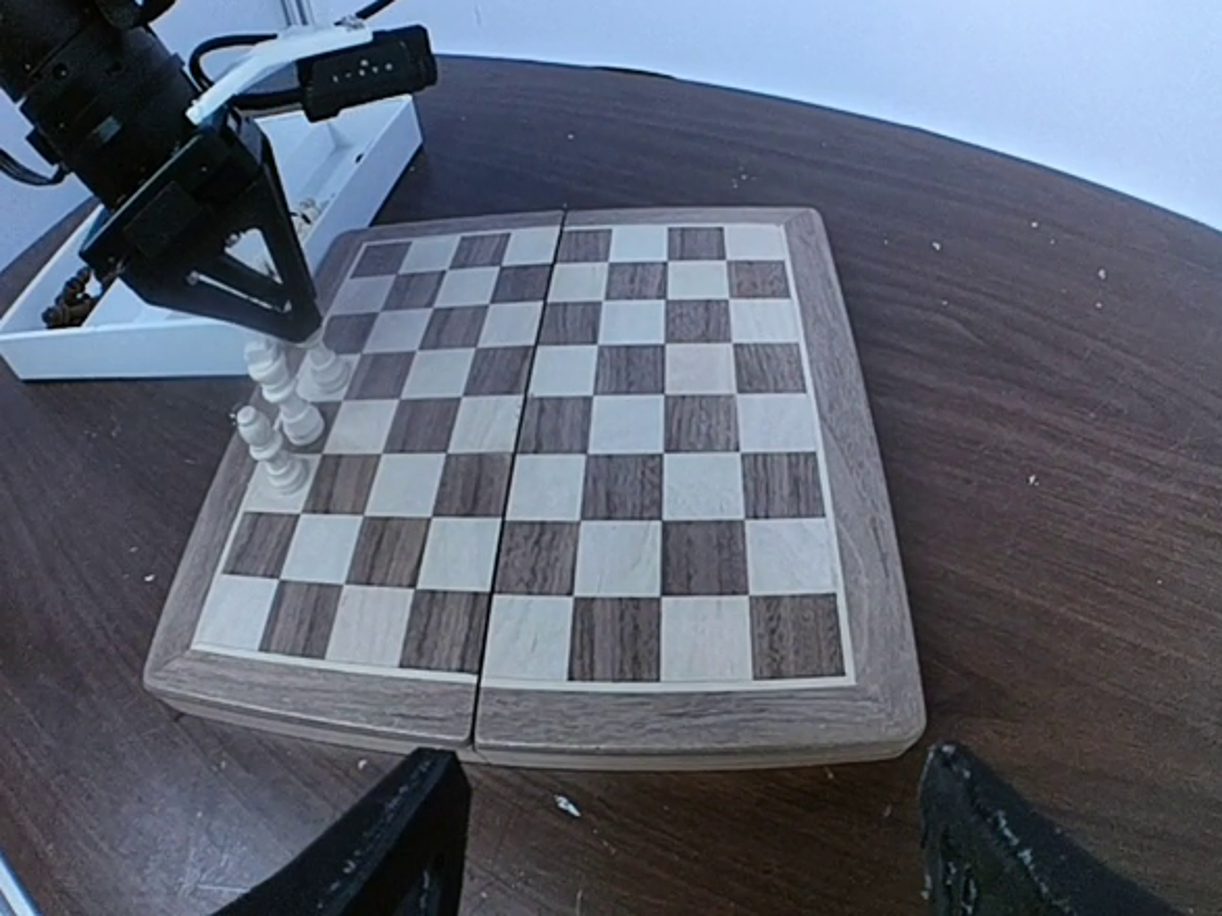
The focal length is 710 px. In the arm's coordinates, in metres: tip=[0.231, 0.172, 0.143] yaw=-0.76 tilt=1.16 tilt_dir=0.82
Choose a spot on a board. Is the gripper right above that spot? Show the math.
Board: at (586, 536)
Spot straight below the gripper: (702, 872)
Offset right in the image ≈ -0.039 m
Offset up in the image ≈ 0.113 m
Image right, in the arm's axes = (cos(yaw), sin(yaw)) = (cos(-0.76), sin(-0.76)) = (0.725, -0.689)
Image up, in the arm's axes = (-sin(yaw), cos(yaw)) = (0.689, 0.725)
Move = offset right × image right + offset up × image up = -0.039 × (0.725, -0.689) + 0.113 × (0.689, 0.725) = (0.050, 0.109) m
Goal = tip + move = (0.231, 0.172) + (0.050, 0.109) = (0.281, 0.281) m
Distance to move = √(0.050² + 0.109²) = 0.120 m
Lined up (within 0.02 m)? 0.120 ≥ 0.02, so no
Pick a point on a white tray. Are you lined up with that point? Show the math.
White tray: at (363, 171)
Spot straight below the gripper: (702, 872)
Offset right in the image ≈ -0.212 m
Offset up in the image ≈ 0.380 m
Image right, in the arm's axes = (cos(yaw), sin(yaw)) = (cos(-0.76), sin(-0.76)) = (0.725, -0.689)
Image up, in the arm's axes = (-sin(yaw), cos(yaw)) = (0.689, 0.725)
Move = offset right × image right + offset up × image up = -0.212 × (0.725, -0.689) + 0.380 × (0.689, 0.725) = (0.108, 0.422) m
Goal = tip + move = (0.231, 0.172) + (0.108, 0.422) = (0.339, 0.594) m
Distance to move = √(0.108² + 0.422²) = 0.436 m
Lined up (within 0.02 m)? 0.436 ≥ 0.02, so no
